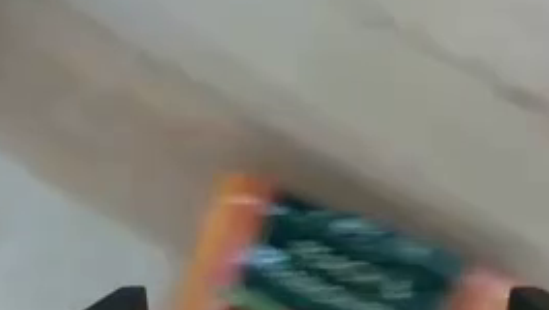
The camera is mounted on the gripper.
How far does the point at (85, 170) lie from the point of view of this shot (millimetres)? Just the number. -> 144
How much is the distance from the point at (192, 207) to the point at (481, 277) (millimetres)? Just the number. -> 63
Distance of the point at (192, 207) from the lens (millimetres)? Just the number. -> 143
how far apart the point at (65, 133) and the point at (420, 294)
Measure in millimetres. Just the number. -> 83
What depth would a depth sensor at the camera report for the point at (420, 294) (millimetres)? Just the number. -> 140
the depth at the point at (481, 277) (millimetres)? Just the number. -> 140
